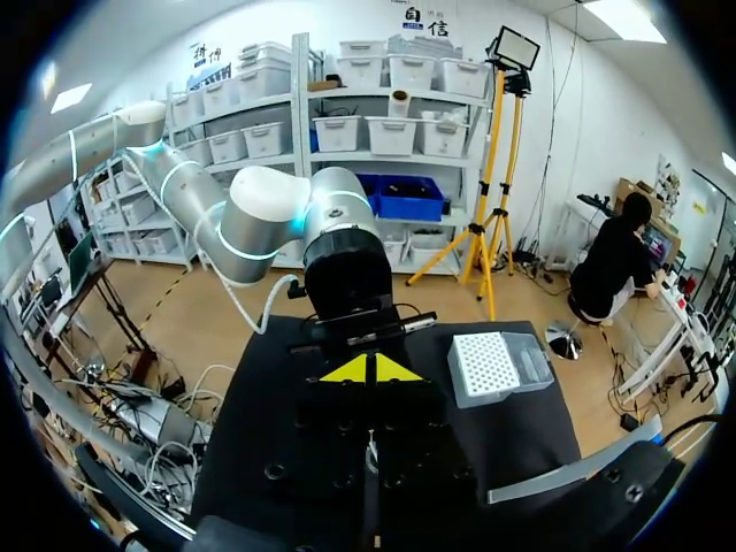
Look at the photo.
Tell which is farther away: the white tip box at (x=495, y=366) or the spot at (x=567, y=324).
Given the white tip box at (x=495, y=366) and the spot at (x=567, y=324), the farther one from the lens is the spot at (x=567, y=324).
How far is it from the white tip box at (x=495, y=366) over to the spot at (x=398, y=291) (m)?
In the real scene, the white tip box at (x=495, y=366) and the spot at (x=398, y=291) are separated by 1.442 metres, point to point.
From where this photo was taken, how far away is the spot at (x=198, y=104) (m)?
The distance between the lens and the spot at (x=198, y=104) is 1.147 metres.
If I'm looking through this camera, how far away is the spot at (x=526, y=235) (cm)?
The spot at (x=526, y=235) has a depth from the camera of 211.5 centimetres.
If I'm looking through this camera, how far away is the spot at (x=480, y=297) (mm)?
In camera coordinates, the spot at (x=480, y=297) has a depth of 1702 millimetres.
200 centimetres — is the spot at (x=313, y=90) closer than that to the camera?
yes
